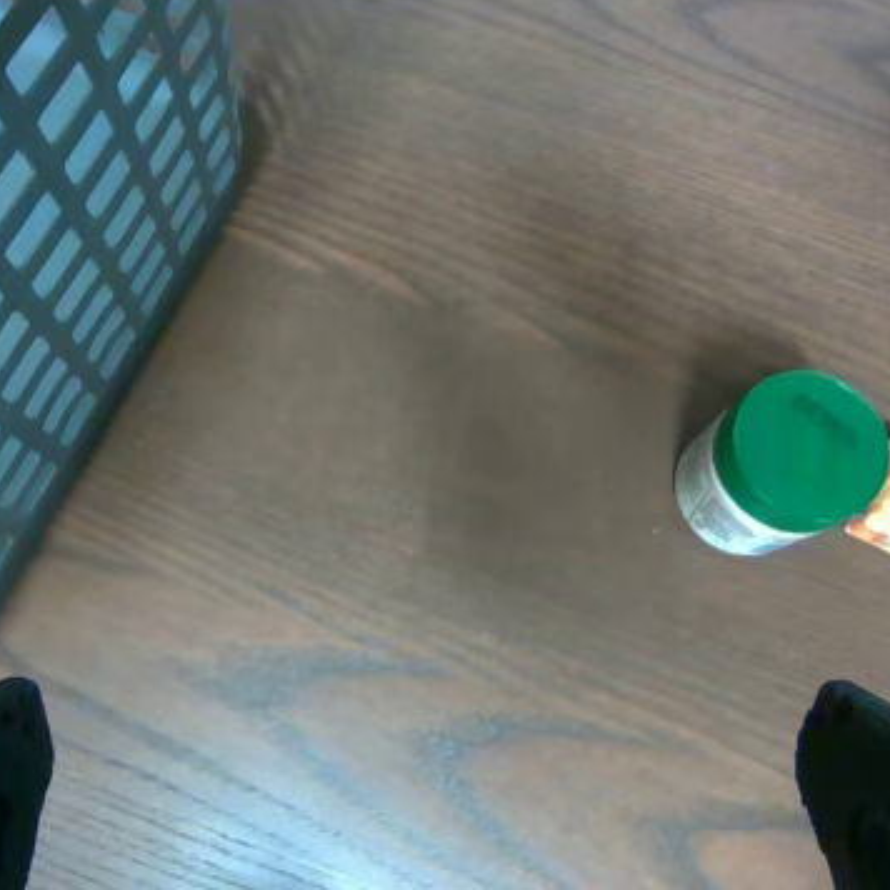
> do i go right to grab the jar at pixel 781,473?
yes
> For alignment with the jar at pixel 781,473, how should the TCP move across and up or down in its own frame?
right: 14.8 cm, then down: 8.5 cm
